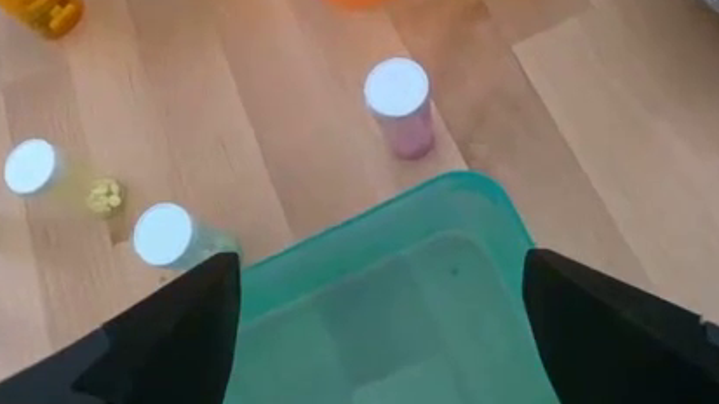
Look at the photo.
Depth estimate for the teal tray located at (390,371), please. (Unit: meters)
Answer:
0.262 meters.
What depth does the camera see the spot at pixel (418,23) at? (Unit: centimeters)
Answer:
30.5 centimeters.
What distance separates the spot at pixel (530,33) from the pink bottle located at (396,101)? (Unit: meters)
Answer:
0.109 meters.
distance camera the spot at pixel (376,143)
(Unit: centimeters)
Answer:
29.1 centimeters.
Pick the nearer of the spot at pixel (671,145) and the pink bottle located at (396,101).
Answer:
The pink bottle located at (396,101).
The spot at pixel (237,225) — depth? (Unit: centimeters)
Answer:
29.3 centimeters.
